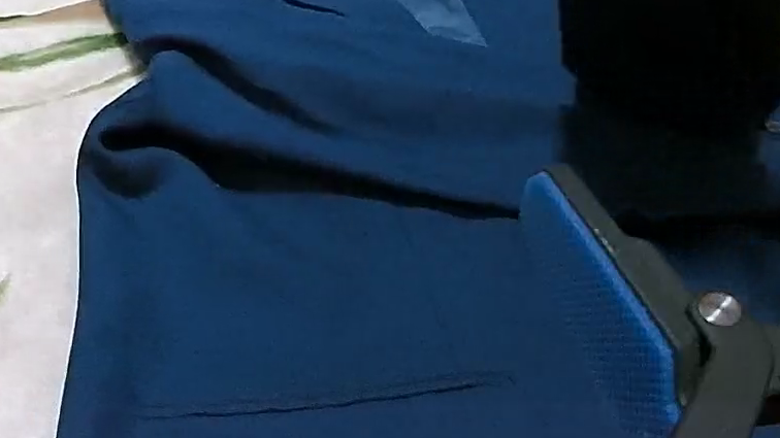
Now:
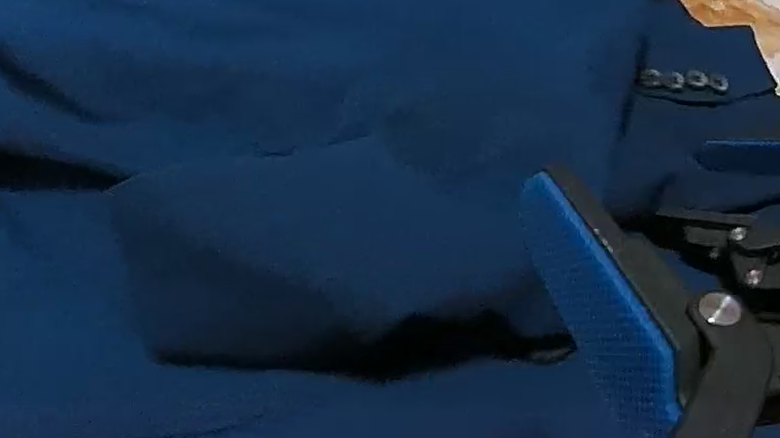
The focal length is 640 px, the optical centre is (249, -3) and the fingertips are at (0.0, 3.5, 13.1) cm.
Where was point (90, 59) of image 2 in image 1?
[313, 80]
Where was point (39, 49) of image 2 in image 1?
[266, 68]
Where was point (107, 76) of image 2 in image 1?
[332, 95]
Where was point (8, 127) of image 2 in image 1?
[246, 130]
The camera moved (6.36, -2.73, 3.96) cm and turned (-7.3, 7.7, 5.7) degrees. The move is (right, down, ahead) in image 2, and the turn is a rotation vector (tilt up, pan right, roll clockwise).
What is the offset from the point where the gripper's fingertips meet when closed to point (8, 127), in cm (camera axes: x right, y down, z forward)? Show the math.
Same point in image 1: (246, 130)
Lens distortion: too large to triangulate
Depth by eye ≈ 24.5 cm
Right of the camera ≈ -9.8 cm
Down from the camera ≈ 5.3 cm
From the fingertips = (right, down, depth) − fingertips = (-9.8, 5.3, 24.5) − (0.0, 3.5, 13.1) = (-9.8, 1.8, 11.4) cm
Would closing now pinch that exact spot? no
